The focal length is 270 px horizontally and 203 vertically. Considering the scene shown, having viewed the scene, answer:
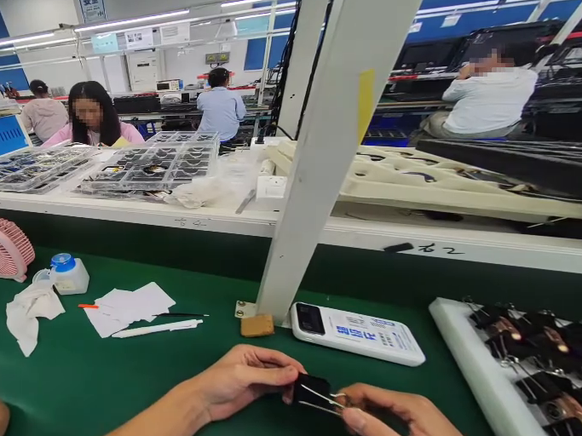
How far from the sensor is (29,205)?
1.078ft

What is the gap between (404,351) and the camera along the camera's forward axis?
0.484 metres

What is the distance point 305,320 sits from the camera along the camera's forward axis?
469mm

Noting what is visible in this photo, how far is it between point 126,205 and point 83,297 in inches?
10.87

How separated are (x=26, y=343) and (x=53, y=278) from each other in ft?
0.455

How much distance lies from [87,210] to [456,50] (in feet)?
12.079

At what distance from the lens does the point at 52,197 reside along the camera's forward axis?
1.132 ft

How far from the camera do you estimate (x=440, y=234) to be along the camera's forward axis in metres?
0.409

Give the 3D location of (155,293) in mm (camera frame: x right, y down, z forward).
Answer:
(-231, 191, 459)

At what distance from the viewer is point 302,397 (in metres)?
0.310

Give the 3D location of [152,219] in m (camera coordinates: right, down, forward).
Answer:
(-0.182, 0.005, 0.349)

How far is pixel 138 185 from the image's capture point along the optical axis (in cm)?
38.4

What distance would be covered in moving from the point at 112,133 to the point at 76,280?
1000 mm

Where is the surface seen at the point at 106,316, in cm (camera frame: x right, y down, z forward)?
(-29.2, 23.2, 39.0)

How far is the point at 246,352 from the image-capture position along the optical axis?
35.1cm

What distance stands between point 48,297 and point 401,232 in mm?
559

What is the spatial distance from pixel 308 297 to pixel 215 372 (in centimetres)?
28.6

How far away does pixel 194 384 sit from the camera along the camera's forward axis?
29.8 cm
